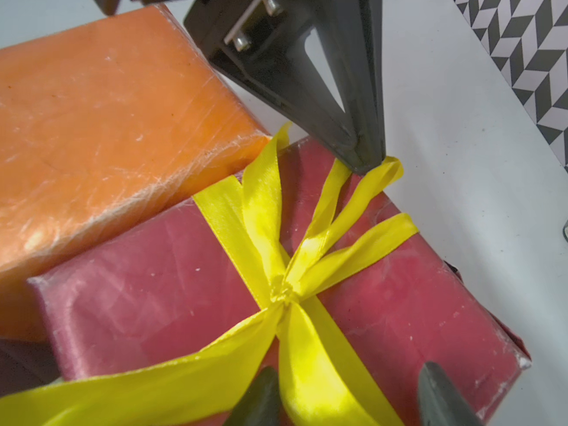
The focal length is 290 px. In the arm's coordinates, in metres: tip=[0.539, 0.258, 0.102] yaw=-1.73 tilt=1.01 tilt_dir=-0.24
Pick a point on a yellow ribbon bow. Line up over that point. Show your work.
Yellow ribbon bow: pixel (284, 294)
Spot straight below the gripper: (321, 380)
Offset right in the picture ≈ -0.014 m
Offset up in the picture ≈ 0.025 m
Picture right, in the arm's axes = (cos(yaw), sin(yaw)) = (cos(-1.73), sin(-1.73)) = (-0.159, -0.987)
Picture up, in the arm's axes = (-sin(yaw), cos(yaw)) = (0.987, -0.159)
Move = offset right × picture right + offset up × picture up = -0.014 × (-0.159, -0.987) + 0.025 × (0.987, -0.159) = (0.027, 0.010) m
Goal = tip + move = (0.539, 0.258) + (0.027, 0.010) = (0.566, 0.268) m
Distance to move = √(0.027² + 0.010²) = 0.029 m
Already lined up (within 0.02 m)? 0.029 ≥ 0.02, so no
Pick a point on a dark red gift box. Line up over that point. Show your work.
Dark red gift box: pixel (388, 307)
Spot straight below the gripper: (321, 380)
Offset right in the picture ≈ 0.026 m
Offset up in the picture ≈ 0.023 m
Picture right, in the arm's axes = (cos(yaw), sin(yaw)) = (cos(-1.73), sin(-1.73)) = (-0.159, -0.987)
Picture up, in the arm's axes = (-sin(yaw), cos(yaw)) = (0.987, -0.159)
Move = offset right × picture right + offset up × picture up = 0.026 × (-0.159, -0.987) + 0.023 × (0.987, -0.159) = (0.019, -0.029) m
Goal = tip + move = (0.539, 0.258) + (0.019, -0.029) = (0.558, 0.229) m
Distance to move = √(0.019² + (-0.029)²) = 0.035 m
Already lined up (within 0.02 m)? 0.035 ≥ 0.02, so no
